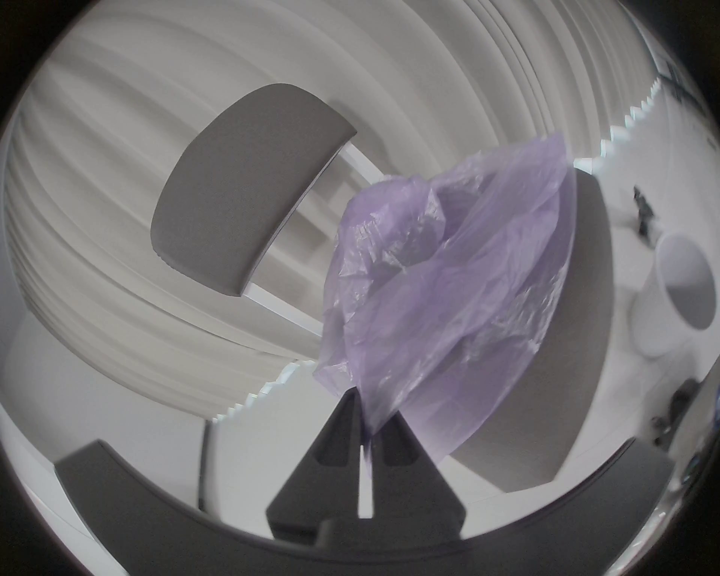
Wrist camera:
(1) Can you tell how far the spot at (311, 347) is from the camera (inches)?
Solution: I'd estimate 34.3 in.
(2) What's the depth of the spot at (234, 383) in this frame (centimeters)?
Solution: Roughly 114.2 cm.
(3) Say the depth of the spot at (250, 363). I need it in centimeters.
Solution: Approximately 102.1 cm.
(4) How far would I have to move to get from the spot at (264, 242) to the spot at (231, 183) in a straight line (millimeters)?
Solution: Just about 107 mm.
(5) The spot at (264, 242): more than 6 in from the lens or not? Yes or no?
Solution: Yes
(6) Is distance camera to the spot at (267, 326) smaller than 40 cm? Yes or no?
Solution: No
